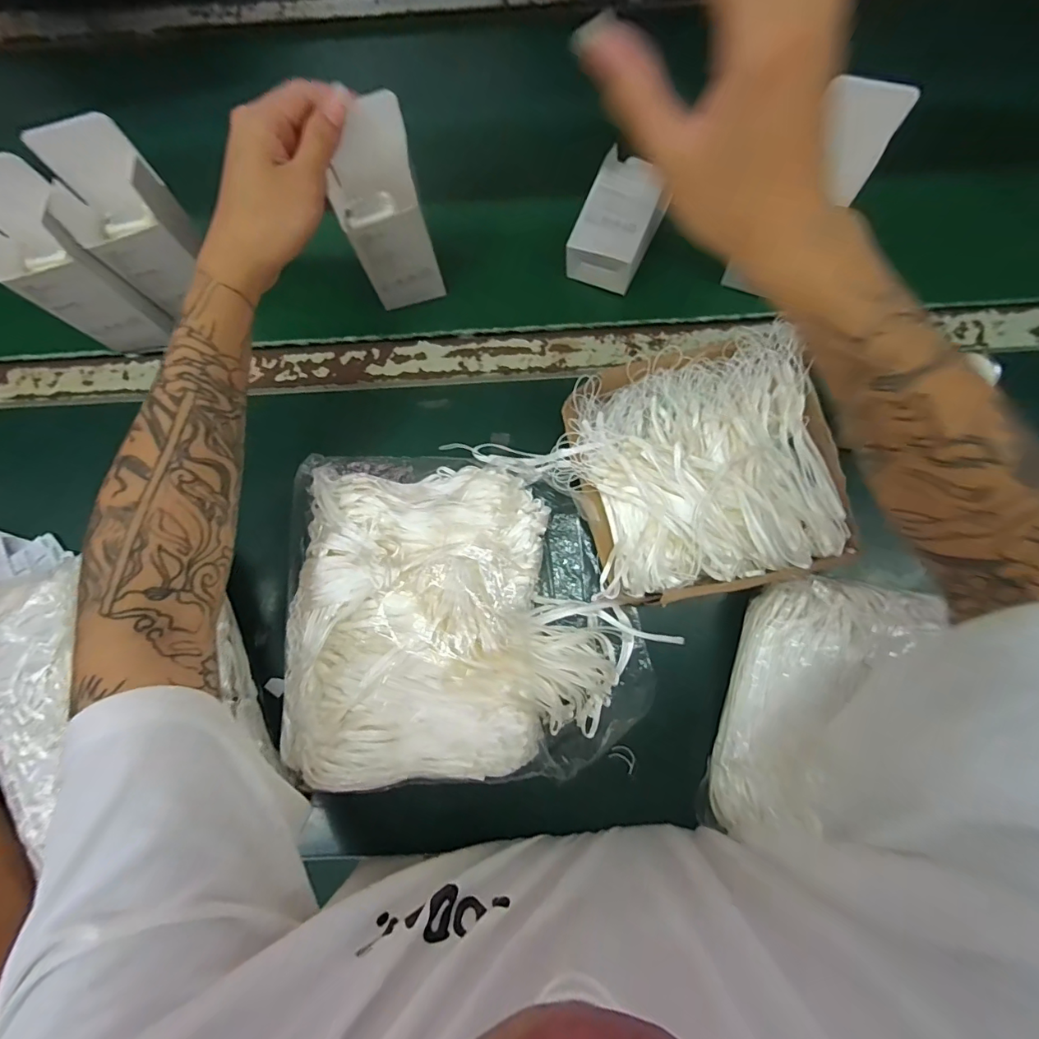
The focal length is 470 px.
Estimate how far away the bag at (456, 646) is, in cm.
37.2
